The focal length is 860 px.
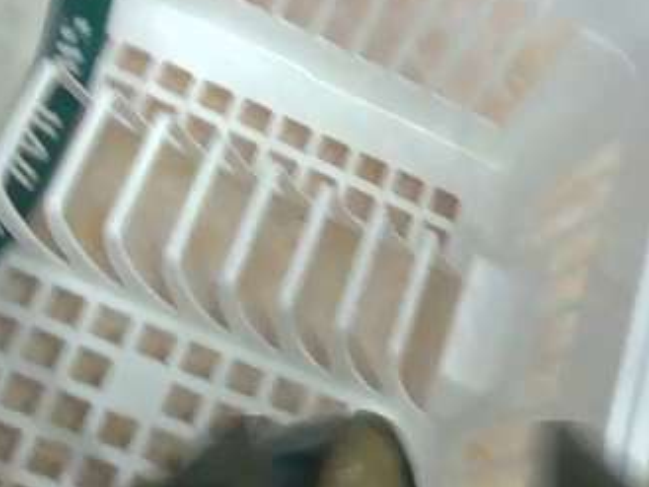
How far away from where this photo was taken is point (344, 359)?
0.382 metres

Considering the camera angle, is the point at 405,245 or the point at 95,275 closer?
the point at 95,275

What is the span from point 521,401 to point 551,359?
0.072 feet

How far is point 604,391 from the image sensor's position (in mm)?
266

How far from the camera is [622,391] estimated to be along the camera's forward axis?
0.260 m

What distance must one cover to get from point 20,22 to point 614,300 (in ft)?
0.791

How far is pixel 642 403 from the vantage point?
0.260 meters

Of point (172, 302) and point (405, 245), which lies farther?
point (405, 245)

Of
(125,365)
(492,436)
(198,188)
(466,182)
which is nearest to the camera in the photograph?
(492,436)

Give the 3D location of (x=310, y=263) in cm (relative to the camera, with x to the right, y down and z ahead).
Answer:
(-0.6, 1.0, 39.7)

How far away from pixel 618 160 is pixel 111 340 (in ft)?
0.717

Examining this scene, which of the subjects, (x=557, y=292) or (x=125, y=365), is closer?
(x=557, y=292)

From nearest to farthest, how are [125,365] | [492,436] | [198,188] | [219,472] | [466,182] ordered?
[219,472] → [492,436] → [125,365] → [198,188] → [466,182]

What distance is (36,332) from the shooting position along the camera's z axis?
35.7 cm

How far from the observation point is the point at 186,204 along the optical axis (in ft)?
1.288

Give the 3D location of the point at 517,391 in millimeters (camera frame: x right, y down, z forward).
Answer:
(76, 58, 327)

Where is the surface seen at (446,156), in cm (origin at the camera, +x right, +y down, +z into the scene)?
(6.2, -4.3, 42.9)

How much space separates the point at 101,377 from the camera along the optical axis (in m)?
0.356

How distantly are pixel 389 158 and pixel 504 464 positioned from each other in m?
0.168

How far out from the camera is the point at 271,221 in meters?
0.400

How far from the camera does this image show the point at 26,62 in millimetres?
349

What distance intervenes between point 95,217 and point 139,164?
32 millimetres
